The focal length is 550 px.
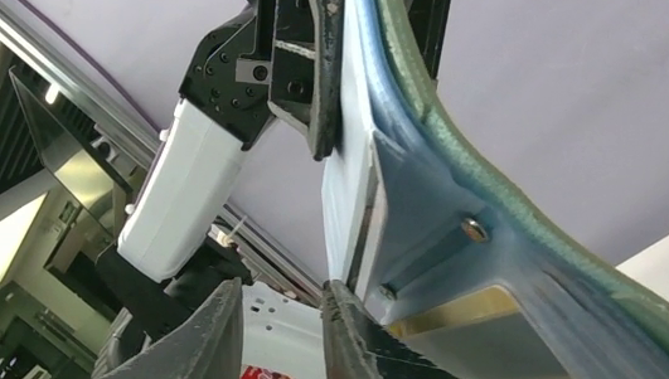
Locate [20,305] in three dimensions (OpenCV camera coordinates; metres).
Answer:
(-2.826, 1.040, 4.602)

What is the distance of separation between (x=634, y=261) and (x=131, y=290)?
534 millimetres

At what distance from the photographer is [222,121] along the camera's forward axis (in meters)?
0.34

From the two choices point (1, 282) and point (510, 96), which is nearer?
point (510, 96)

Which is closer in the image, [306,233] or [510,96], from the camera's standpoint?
[510,96]

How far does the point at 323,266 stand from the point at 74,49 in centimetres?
47.4

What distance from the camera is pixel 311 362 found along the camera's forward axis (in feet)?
1.43

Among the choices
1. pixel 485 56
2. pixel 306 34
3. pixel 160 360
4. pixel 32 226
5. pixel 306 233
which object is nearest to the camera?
pixel 160 360

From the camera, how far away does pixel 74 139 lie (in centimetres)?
62.7

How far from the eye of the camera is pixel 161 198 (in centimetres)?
40.4

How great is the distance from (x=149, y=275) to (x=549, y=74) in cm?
46.4

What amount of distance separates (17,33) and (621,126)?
2.560ft

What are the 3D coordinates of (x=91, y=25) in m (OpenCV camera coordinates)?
(-0.335, -0.225, 0.737)

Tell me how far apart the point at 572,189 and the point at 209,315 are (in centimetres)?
63.4

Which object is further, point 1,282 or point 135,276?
point 1,282

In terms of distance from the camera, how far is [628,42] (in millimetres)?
583

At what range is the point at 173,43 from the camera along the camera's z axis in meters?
0.72

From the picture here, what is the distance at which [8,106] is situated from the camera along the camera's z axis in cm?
361.2

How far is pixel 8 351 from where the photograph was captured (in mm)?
4455

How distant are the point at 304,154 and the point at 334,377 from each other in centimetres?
63.3

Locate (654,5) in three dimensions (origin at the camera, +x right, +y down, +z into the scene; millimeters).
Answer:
(306, -176, 564)

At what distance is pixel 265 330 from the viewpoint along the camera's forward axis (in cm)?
43.0

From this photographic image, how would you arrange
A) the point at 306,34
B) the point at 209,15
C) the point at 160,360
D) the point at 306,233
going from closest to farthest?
the point at 160,360 < the point at 306,34 < the point at 209,15 < the point at 306,233
